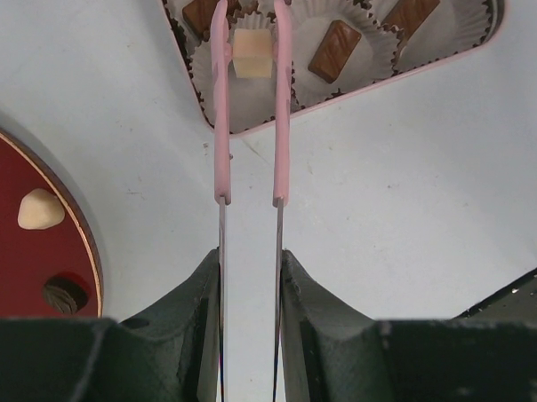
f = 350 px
**Question:** After a 40 millimeters push forward along its pointing axis, is the end effector still shy of the red plate at (18, 259)? Yes or no?
**Answer:** yes

**Question:** What's the left-right separation from the fingertips to the red plate at (18, 259)? Give it in millimeters. No need to be exact. Digits only. Positive means right.
**Answer:** -193

**Question:** Project the fingertip-to-chocolate at (340, 40) vector onto the approach axis: how long is it? Give it in millimeters. No need to be exact. Digits only.
**Answer:** 147

